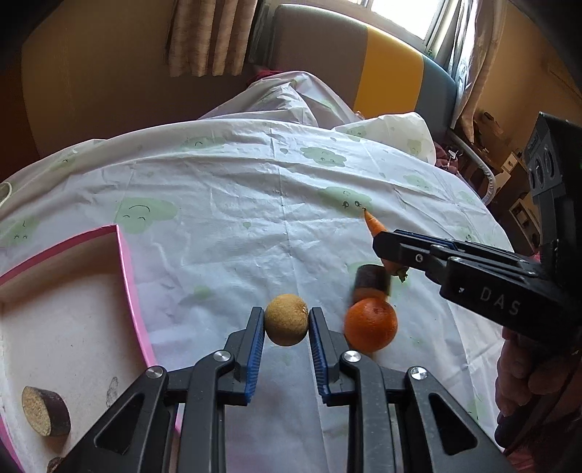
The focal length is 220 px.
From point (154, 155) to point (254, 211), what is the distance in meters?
0.151

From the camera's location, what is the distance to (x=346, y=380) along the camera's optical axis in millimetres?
70

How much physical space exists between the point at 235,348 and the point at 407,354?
15.1 cm

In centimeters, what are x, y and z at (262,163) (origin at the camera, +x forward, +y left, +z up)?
(24.6, 2.8, 10.6)

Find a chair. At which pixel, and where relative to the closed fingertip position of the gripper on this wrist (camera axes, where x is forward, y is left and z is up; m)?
(382,73), offset (0.563, -0.437, 0.855)

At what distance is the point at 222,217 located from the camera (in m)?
0.194

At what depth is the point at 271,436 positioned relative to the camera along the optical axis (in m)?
0.106

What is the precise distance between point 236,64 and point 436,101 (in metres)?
1.073

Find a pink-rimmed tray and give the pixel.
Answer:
(127, 269)

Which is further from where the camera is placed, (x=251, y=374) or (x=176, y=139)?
(x=176, y=139)

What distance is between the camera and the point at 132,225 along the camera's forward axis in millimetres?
168

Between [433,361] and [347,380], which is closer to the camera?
[347,380]

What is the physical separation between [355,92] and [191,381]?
1.077 m

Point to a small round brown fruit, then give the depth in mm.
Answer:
[286,319], 111 mm

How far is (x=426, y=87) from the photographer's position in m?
0.758

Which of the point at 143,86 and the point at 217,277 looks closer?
the point at 217,277

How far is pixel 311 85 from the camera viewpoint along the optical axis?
0.526 meters

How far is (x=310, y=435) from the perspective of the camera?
0.110 metres

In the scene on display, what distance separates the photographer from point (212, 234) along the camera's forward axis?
0.183 meters

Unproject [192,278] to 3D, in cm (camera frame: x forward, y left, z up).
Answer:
(15.7, 7.0, -1.8)
